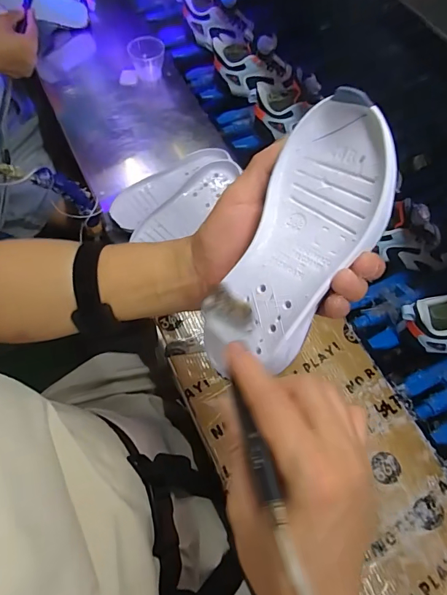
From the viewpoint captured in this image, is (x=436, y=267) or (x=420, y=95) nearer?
(x=436, y=267)

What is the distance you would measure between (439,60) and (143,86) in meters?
0.53

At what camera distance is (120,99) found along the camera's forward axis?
27.16 inches

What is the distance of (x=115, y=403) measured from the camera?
0.52 m

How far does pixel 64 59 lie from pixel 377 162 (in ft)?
2.57

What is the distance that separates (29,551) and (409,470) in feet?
1.29

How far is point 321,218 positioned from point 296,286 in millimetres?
49

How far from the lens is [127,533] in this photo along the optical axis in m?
0.28

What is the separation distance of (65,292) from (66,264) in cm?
2.4

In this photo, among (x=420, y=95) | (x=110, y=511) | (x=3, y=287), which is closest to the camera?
(x=110, y=511)

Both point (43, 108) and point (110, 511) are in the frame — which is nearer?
point (110, 511)

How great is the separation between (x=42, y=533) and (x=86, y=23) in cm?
87.0

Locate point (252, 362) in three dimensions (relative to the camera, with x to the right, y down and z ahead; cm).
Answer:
(1.7, 3.8, 23.1)

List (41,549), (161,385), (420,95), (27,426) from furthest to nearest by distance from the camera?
(420,95) → (161,385) → (27,426) → (41,549)

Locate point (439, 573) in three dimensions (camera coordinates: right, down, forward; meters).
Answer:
(0.216, 0.275, 0.396)

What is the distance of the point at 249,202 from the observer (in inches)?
11.35

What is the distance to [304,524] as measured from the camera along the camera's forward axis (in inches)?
7.24

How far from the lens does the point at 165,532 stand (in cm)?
34.2

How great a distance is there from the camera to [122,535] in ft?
0.91

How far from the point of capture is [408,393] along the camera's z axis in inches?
19.91

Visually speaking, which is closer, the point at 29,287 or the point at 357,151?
the point at 357,151

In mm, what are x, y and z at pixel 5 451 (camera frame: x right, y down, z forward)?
(-121, 85, 220)

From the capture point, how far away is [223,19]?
74.0cm
